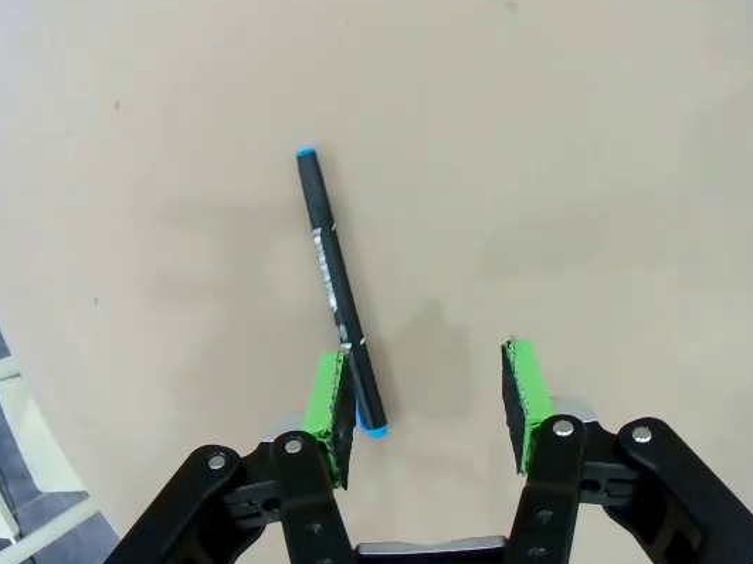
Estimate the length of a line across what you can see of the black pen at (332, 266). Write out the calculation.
Physical size ≈ 13.5 cm
Opposite edges: (302, 151), (377, 437)
Apparent size = √((377 - 302)² + (437 - 151)²) = 296 px
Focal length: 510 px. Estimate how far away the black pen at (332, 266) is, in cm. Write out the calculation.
Distance = focal length × physical size / apparent size = 510 × 13.5 / 296 = 23.3 cm
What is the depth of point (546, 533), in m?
0.073
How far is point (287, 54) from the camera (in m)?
0.220
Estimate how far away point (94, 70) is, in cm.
21.6
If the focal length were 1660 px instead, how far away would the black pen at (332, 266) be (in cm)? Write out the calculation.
Distance = focal length × physical size / apparent size = 1660 × 13.5 / 296 = 75.7 cm
